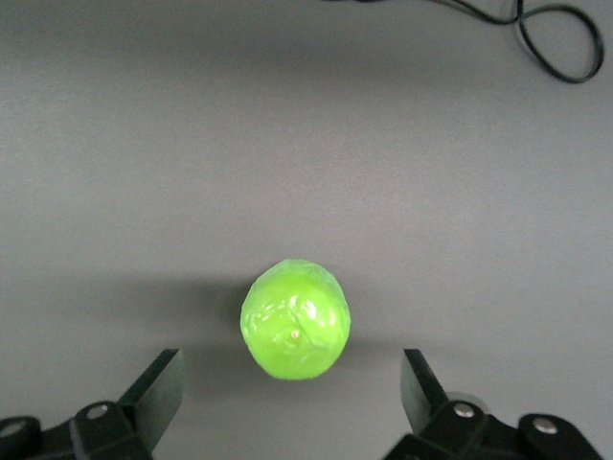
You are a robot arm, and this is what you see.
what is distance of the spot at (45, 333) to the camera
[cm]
28.1
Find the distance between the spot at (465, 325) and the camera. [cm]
29.2
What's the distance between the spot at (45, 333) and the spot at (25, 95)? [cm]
18.0
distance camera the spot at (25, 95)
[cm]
27.3
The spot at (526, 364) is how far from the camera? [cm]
29.5
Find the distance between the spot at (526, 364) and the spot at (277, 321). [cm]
21.6
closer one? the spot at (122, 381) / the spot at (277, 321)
spot at (277, 321)
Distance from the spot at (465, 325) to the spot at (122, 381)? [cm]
27.3
